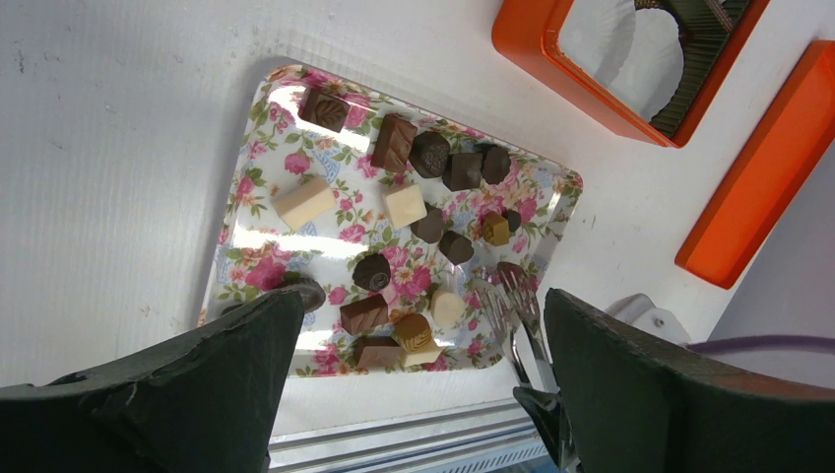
The left/right gap between the gripper fingers and the flowered tray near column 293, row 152 measures 0.080 m left.
The chocolate near column 395, row 137 sits 0.281 m from the camera.
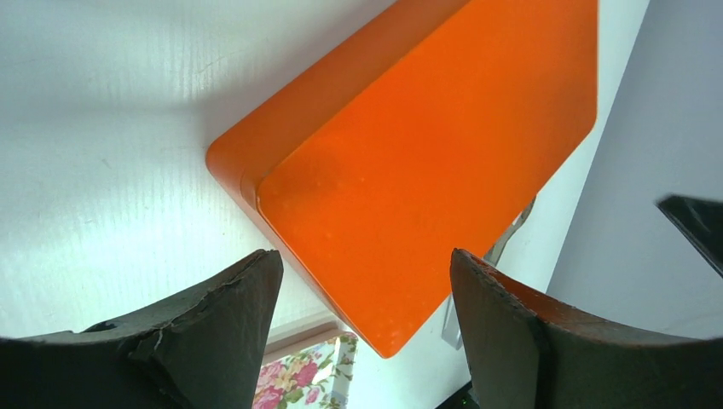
The left/right gap between the gripper fingers and the flowered tray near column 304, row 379 measures 0.055 m left.
The orange box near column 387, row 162 sits 0.211 m from the camera.
